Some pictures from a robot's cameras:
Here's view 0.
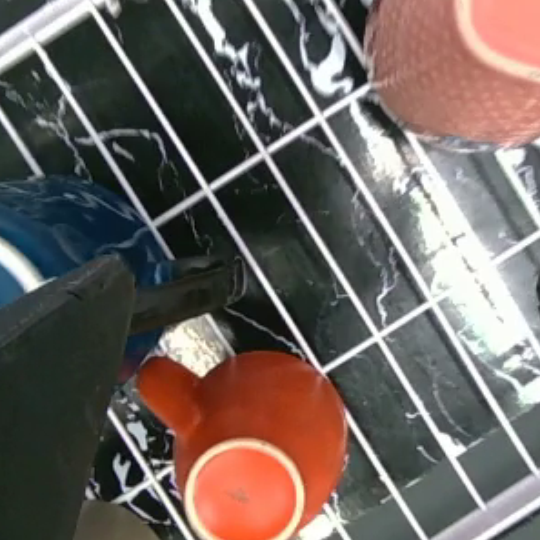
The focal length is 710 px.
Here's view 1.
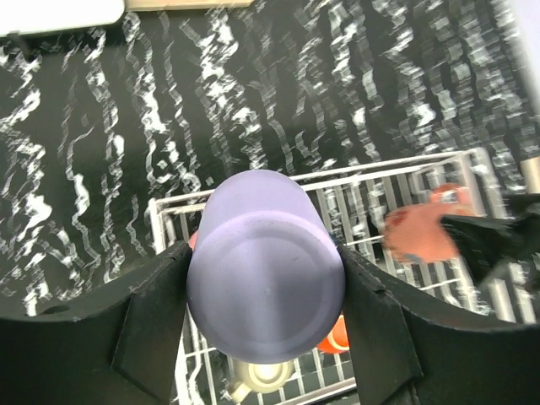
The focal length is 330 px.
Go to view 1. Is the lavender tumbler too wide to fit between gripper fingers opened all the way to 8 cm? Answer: No
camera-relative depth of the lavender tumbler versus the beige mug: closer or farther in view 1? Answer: Closer
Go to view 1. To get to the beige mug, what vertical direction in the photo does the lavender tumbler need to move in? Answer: Down
